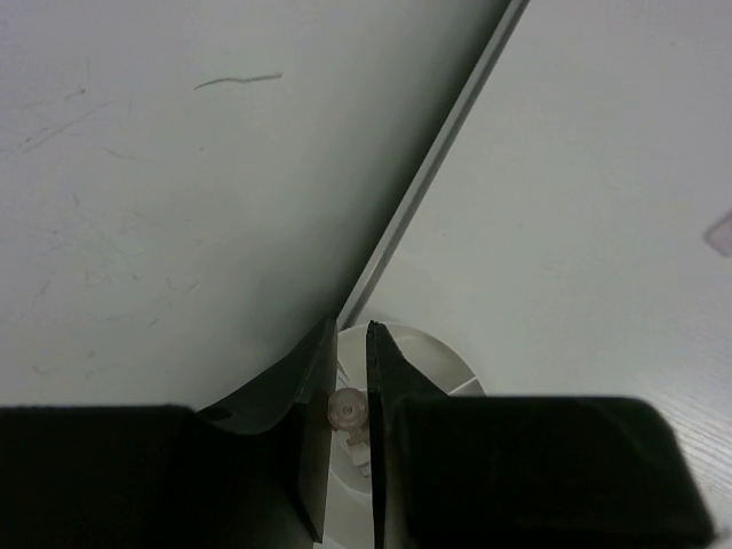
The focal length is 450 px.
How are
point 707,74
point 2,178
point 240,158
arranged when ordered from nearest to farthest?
point 2,178
point 240,158
point 707,74

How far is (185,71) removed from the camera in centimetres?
26.8

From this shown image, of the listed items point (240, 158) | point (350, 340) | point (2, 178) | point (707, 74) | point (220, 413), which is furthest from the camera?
point (707, 74)

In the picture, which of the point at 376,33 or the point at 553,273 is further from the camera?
the point at 376,33

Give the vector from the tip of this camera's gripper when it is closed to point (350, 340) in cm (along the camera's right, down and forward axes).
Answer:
(-0.7, 2.7, 16.1)

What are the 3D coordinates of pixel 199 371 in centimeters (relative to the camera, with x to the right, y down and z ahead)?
(-15.3, 8.6, 40.0)

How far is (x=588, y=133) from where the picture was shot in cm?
38.2

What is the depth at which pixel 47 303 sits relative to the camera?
0.260 metres

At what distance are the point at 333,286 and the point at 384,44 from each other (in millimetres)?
252

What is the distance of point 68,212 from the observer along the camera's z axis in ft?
0.809

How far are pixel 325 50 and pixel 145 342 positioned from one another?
0.870 ft

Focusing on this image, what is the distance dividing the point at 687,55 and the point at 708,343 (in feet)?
0.782

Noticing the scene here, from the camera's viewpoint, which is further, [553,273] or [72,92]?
[553,273]

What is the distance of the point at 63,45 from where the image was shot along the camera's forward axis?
0.696 feet

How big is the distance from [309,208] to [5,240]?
238 mm

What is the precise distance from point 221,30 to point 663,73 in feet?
1.159

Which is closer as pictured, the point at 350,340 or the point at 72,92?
the point at 72,92

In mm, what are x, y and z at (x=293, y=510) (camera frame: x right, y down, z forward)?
(-12, 37, 70)

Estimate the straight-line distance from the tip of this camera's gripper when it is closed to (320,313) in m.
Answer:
0.371

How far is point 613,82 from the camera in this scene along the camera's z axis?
1.261ft

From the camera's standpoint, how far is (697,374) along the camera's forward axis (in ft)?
1.048

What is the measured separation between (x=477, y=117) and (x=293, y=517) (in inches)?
16.12

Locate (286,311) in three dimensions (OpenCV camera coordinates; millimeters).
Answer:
(-87, 38, 465)

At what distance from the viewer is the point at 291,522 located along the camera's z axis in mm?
71

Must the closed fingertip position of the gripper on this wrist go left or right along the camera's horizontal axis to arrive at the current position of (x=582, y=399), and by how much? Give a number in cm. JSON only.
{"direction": "right", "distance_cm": 2.3}

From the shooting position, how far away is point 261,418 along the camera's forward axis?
71mm

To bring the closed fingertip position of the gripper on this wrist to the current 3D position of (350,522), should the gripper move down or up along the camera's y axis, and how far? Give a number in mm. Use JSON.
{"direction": "down", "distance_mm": 144}
